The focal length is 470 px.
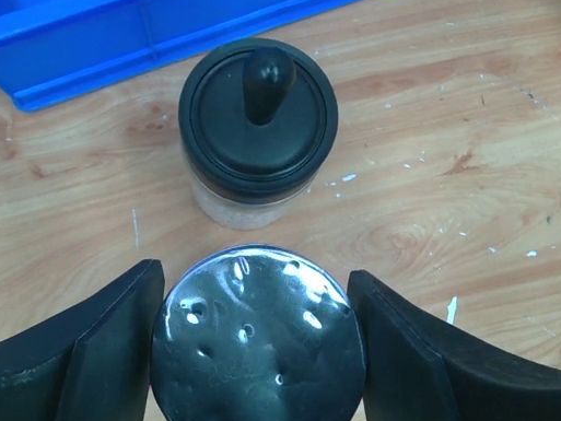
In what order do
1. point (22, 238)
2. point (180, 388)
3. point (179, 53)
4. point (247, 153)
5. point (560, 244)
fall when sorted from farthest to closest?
point (560, 244) > point (179, 53) > point (22, 238) > point (247, 153) > point (180, 388)

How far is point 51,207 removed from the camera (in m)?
0.267

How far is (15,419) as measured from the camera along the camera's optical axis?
5.9 cm

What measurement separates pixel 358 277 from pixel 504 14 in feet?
0.897

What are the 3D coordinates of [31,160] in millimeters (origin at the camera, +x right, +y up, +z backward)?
(-147, 30, -270)

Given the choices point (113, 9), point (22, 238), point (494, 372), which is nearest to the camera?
point (494, 372)

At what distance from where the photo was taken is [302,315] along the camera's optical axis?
0.369 feet

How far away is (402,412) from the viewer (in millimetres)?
97

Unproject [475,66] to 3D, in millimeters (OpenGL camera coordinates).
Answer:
(128, 95, -319)

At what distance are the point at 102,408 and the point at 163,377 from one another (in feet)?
0.059

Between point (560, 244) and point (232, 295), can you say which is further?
point (560, 244)

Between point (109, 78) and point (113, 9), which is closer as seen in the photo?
point (113, 9)

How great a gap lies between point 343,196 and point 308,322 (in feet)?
0.611

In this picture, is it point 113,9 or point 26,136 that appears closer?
point 113,9

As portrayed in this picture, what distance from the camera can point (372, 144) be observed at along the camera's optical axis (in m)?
0.300

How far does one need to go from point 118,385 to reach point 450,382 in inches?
2.77

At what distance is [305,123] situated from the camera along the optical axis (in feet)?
0.587

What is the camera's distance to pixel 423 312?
4.20 inches

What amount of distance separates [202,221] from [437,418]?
0.703 feet

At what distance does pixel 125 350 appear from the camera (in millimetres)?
108

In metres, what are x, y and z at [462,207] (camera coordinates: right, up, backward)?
(0.114, 0.002, -0.302)

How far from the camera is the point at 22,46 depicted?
0.215 metres
